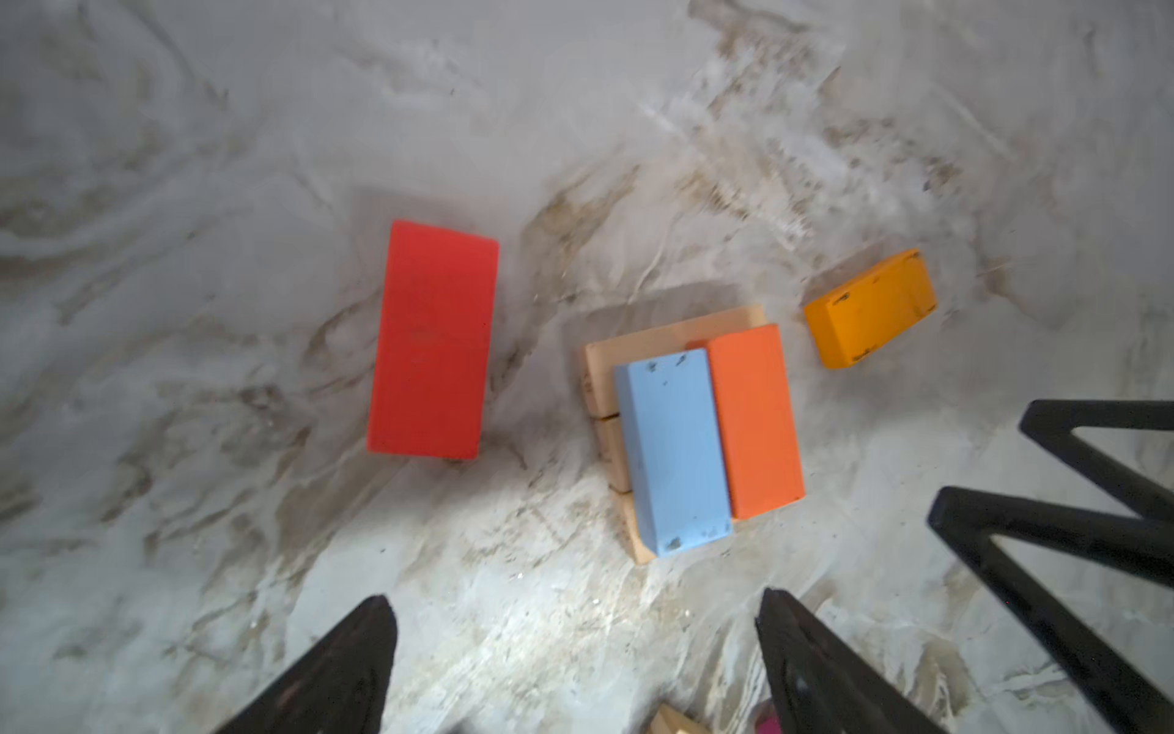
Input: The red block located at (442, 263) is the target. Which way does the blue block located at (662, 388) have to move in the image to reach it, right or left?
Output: left
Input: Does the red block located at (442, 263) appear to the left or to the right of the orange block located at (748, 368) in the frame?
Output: left
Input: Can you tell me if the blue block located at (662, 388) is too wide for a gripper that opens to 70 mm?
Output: no
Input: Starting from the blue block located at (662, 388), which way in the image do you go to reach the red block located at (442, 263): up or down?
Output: up
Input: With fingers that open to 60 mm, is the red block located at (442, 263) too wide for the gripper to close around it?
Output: no
